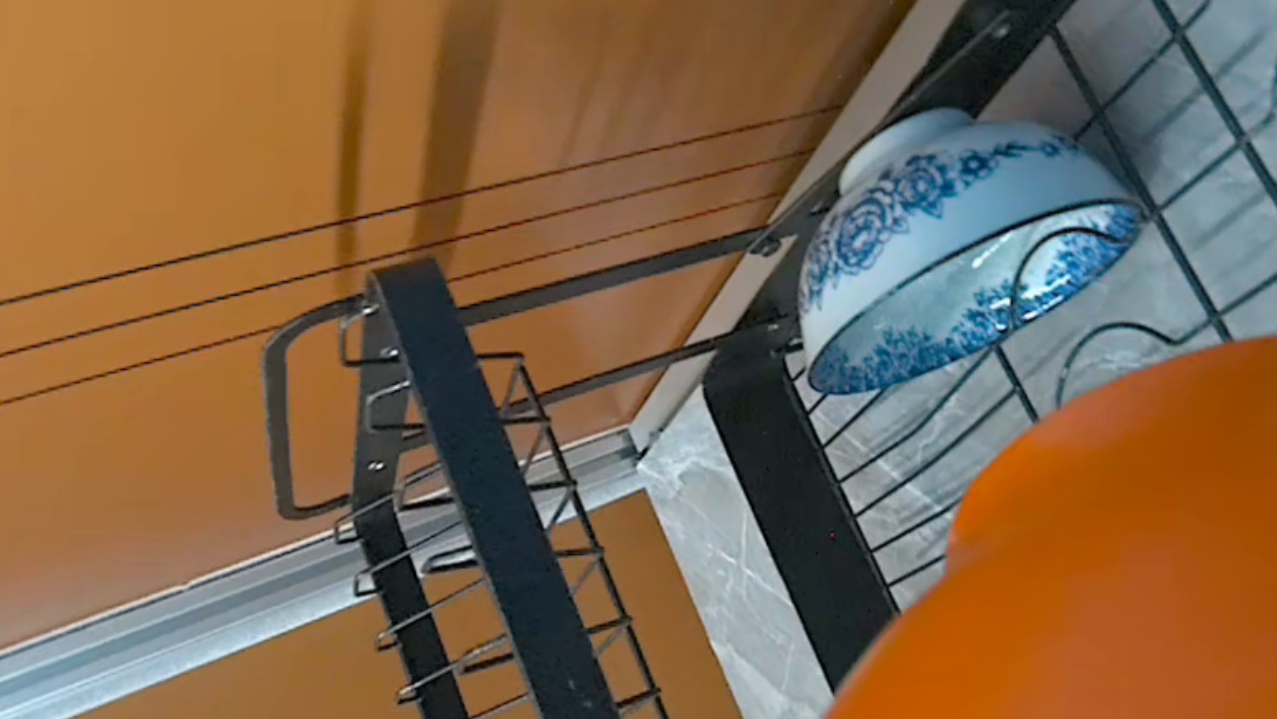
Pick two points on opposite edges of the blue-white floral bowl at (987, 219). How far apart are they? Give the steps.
Real span ≈ 9.4 cm
Edge pixels: (801, 325), (1078, 148)
Apparent span = √((1078 − 801)² + (325 − 148)²) = 329 px
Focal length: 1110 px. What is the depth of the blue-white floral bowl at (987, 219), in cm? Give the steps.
Distance = focal length × real span ÷ apparent span = 1110 × 9.4 ÷ 329 = 31.7 cm
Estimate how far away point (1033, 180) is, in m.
0.316
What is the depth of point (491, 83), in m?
0.394
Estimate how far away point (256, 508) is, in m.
0.665
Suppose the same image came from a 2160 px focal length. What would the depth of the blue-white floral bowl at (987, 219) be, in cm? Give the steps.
Distance = focal length × real span ÷ apparent span = 2160 × 9.4 ÷ 329 = 61.7 cm
